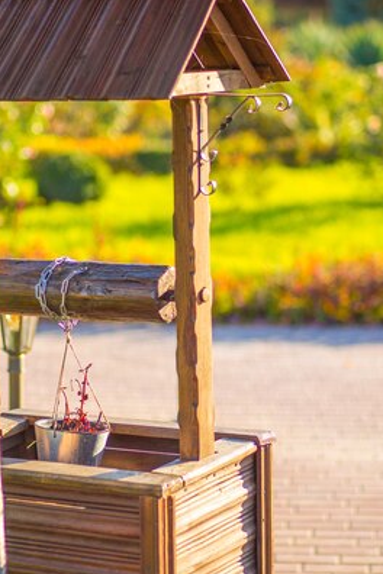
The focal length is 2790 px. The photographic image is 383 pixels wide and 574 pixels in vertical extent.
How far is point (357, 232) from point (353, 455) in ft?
45.2

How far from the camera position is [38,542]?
754cm

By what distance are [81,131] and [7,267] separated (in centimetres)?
3308

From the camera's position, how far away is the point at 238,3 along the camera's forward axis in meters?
7.51

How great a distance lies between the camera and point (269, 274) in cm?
2218

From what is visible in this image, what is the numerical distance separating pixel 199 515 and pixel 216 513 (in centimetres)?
21

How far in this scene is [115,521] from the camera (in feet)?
23.9

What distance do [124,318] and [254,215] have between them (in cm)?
2325

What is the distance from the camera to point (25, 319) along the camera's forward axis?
12890mm

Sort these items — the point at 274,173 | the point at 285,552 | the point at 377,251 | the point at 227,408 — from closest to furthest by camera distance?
1. the point at 285,552
2. the point at 227,408
3. the point at 377,251
4. the point at 274,173

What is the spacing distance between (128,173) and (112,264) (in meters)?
30.5

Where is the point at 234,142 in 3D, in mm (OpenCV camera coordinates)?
(509, -1716, 33123)

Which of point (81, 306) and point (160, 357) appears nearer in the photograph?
point (81, 306)

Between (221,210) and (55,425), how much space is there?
76.7 ft

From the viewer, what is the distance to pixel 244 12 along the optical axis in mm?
7560

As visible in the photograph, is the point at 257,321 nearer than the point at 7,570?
No

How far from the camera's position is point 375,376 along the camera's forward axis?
712 inches

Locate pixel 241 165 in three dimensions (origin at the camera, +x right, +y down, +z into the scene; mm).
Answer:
(583, -1410, 32439)

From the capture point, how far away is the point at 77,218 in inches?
1204

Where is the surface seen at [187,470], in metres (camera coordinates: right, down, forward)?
(-0.01, 0.49, 7.40)

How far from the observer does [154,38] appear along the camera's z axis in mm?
7061

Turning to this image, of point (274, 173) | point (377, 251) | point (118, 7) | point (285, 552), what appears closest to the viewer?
point (118, 7)

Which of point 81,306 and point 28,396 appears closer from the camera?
point 81,306
